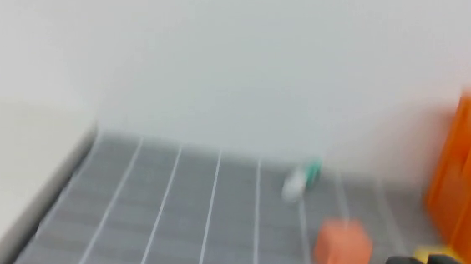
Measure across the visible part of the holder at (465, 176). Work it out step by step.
True span ≈ 16.8 cm
Opposite edges: (459, 100), (459, 256)
Apparent span = 256 − 100 = 156 px
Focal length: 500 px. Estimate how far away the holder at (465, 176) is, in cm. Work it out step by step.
Distance from the camera = focal length × true span ÷ apparent span = 500 × 16.8 ÷ 156 = 53.8 cm
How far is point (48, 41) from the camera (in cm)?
57.8
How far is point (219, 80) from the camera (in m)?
0.584
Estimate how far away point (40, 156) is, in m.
0.527
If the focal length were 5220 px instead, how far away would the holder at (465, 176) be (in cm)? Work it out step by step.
Distance from the camera = focal length × true span ÷ apparent span = 5220 × 16.8 ÷ 156 = 562.2 cm
